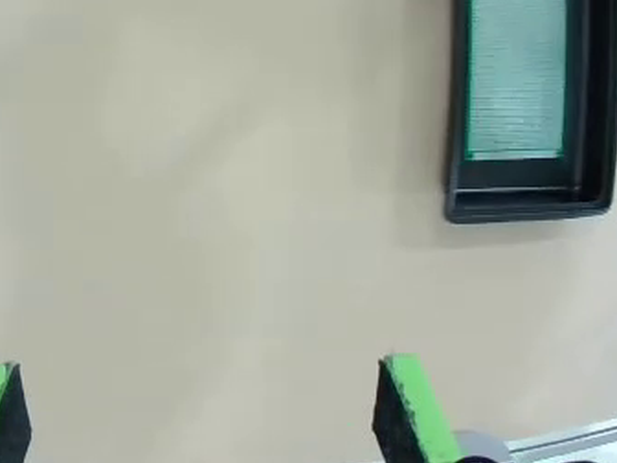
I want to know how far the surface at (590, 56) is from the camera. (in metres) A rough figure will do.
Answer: 0.44 metres or so.
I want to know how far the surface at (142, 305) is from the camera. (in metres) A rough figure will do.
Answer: 0.41 metres or so.
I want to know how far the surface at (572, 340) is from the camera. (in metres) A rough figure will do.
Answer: 0.51 metres or so.
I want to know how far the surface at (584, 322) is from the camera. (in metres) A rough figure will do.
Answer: 0.51 metres or so.
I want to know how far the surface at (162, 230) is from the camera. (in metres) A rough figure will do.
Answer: 0.40 metres or so.
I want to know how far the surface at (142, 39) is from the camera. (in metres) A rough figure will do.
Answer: 0.37 metres or so.
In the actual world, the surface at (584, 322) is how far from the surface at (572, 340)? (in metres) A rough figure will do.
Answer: About 0.02 metres, straight-line.
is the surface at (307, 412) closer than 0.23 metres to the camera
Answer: No
